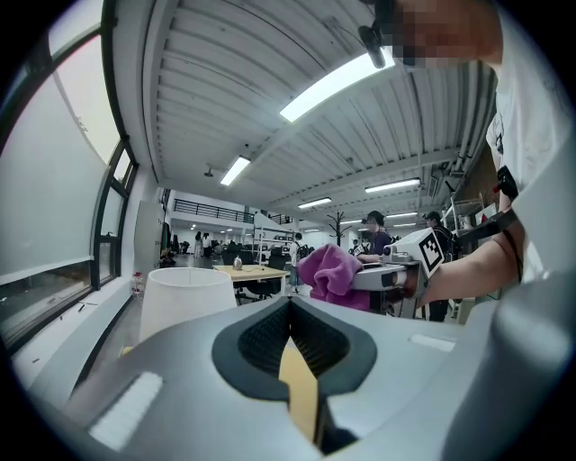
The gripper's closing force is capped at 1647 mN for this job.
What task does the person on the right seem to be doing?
They seem to be using a hand-held gripper to move a cloth, perhaps to wipe or dust something.
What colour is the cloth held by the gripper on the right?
The cloth is purple.
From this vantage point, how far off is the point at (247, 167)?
~2.58 metres
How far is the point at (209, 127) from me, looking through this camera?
~1.64 metres
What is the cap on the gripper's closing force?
1647 mN
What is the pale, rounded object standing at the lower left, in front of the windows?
A white lampshade
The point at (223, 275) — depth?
~0.25 metres
